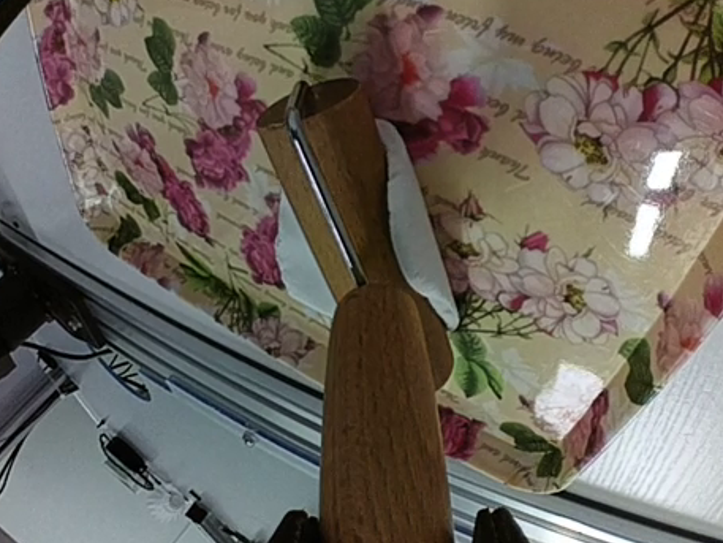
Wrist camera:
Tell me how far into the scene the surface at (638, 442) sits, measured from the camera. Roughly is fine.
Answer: 7in or so.
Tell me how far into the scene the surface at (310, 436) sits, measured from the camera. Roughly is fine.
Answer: 12in or so.
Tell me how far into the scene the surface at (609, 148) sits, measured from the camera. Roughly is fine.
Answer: 5in or so.
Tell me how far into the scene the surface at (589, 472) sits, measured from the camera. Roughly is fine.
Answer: 8in or so.
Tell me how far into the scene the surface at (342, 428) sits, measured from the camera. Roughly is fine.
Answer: 4in or so.
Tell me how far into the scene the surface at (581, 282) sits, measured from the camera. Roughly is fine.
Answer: 6in or so.
